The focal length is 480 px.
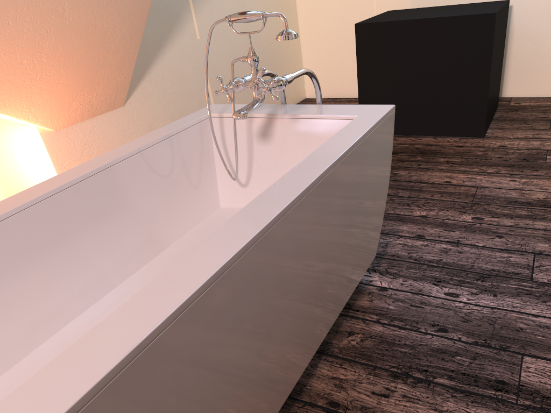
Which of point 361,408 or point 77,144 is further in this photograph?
point 77,144

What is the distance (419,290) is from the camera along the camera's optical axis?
182 centimetres

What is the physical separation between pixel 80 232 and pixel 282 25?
11.4ft

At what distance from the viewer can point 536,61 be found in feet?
12.5

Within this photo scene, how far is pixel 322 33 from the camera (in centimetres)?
450

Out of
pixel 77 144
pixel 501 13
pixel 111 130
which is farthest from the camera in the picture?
pixel 501 13

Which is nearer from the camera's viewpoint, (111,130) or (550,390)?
(550,390)

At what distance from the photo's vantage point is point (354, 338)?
163 cm

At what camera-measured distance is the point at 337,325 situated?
1.70 m

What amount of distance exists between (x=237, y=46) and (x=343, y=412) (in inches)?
122

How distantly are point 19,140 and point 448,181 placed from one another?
90.3 inches

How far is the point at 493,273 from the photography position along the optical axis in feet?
6.07

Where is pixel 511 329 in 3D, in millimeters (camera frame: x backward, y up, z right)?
(-1574, -343, 779)

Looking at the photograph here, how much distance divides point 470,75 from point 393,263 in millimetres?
1721

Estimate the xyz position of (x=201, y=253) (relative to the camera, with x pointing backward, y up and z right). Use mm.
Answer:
(-908, -52, -141)

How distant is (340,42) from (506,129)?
6.06ft

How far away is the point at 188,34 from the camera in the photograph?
10.6 ft

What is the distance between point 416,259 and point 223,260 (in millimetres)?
1322

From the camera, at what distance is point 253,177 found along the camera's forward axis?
6.28ft

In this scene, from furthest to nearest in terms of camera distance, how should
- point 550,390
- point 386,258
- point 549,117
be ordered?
point 549,117 → point 386,258 → point 550,390

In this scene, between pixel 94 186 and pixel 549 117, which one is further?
pixel 549 117

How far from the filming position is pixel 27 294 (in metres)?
1.30

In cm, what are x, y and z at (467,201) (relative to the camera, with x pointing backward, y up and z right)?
(-241, 12, 97)
